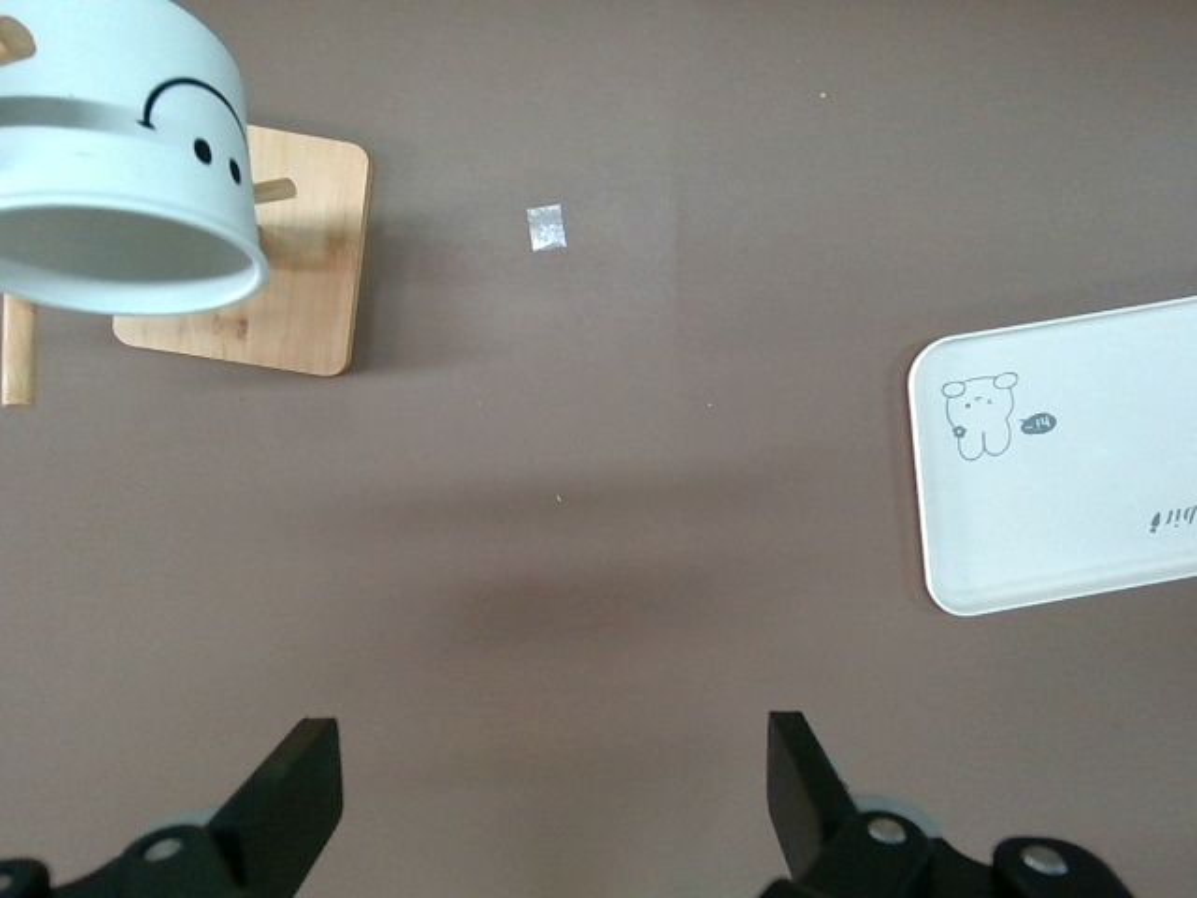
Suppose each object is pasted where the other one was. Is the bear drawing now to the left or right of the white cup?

left

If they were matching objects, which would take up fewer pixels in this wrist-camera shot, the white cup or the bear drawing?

the bear drawing

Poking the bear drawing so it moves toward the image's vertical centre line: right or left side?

right

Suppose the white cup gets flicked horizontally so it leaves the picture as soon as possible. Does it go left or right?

left

